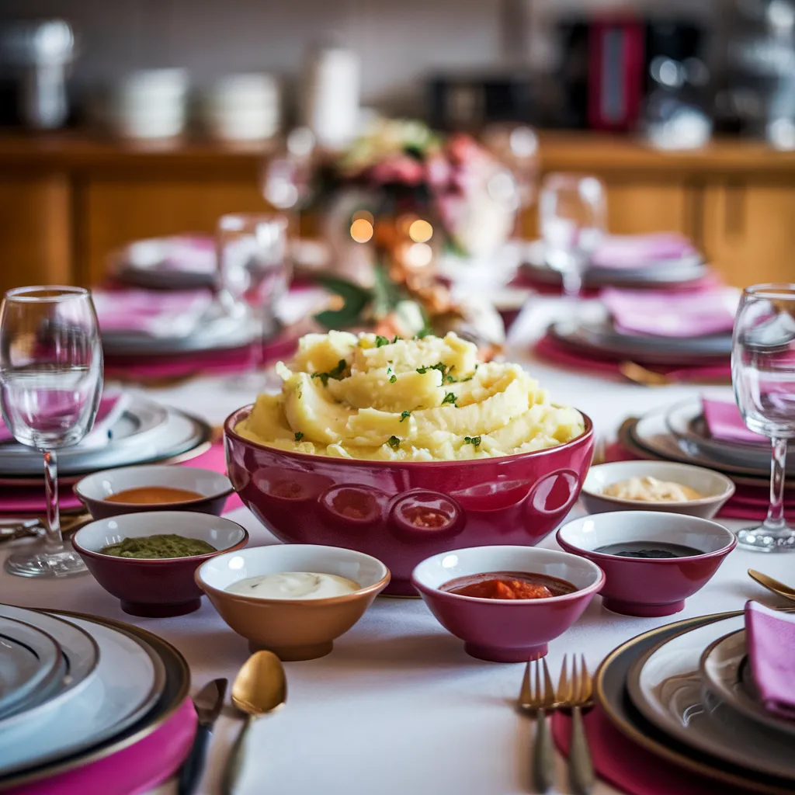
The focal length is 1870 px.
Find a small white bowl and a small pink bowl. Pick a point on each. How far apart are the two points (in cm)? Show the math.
Small white bowl: pixel (154, 477), depth ≈ 142.6 cm
Small pink bowl: pixel (506, 616), depth ≈ 113.2 cm
Difference in the image plane ≈ 26.2 cm
Depth difference = 142.6 − 113.2 = 29.4 cm
Total distance = √(difference in the image plane² + depth difference²) = √(26.2² + 29.4²) = 39.4 cm
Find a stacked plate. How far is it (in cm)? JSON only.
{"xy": [622, 275], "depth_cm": 247.4}
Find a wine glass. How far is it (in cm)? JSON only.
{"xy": [253, 273], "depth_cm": 193.6}
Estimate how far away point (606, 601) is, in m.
1.25
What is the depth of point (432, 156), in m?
2.34
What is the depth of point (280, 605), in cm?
112.8
